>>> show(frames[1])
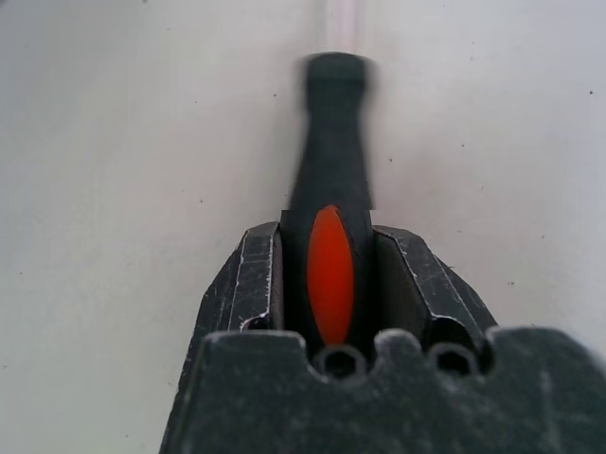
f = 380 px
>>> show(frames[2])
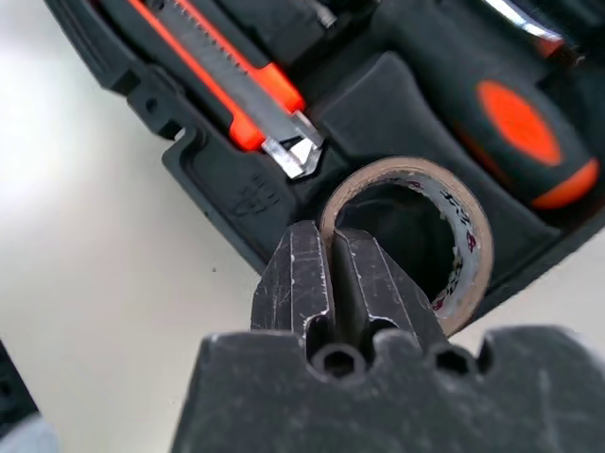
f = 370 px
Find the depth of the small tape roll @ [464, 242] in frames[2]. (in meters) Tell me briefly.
0.11 m from the camera.

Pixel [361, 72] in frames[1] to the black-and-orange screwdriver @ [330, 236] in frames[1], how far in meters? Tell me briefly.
Best guess: 0.05 m.

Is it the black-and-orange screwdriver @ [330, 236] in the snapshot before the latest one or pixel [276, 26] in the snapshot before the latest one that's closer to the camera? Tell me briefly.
The black-and-orange screwdriver @ [330, 236] in the snapshot before the latest one is closest.

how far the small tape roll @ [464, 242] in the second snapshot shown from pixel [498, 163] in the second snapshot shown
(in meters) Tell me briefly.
They're about 0.03 m apart.

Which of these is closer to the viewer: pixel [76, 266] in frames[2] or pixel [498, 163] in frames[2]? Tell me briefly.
Pixel [498, 163] in frames[2] is closest.

